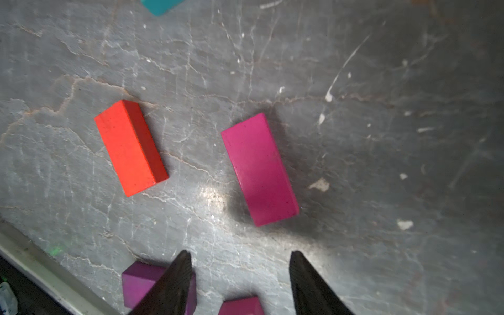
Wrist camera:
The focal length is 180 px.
how far ahead of the gripper tips is the magenta rectangular block along its axis
Say it as you would aloud.

three centimetres

What lateral and vertical jog brings the TCP onto the line toward the magenta rectangular block? Say it as you would aloud.

one centimetre right and three centimetres up

